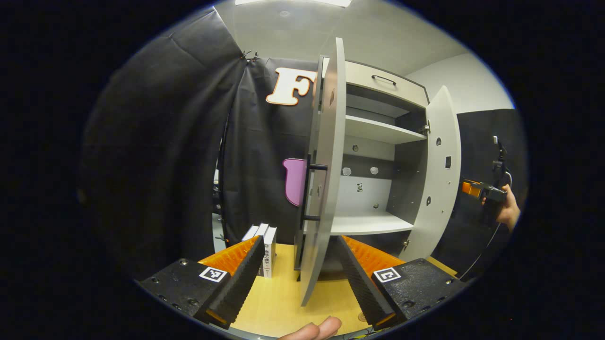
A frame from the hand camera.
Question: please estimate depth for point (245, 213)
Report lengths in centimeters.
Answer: It's about 79.7 centimeters away.

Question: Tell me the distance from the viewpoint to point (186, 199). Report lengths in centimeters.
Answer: Maybe 53.3 centimeters.

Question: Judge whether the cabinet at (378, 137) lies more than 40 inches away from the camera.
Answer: no

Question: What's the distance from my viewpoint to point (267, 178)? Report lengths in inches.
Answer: It's 31.7 inches away.

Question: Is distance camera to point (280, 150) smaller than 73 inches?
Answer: yes

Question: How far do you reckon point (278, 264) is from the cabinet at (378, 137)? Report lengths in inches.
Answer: Around 35.5 inches.

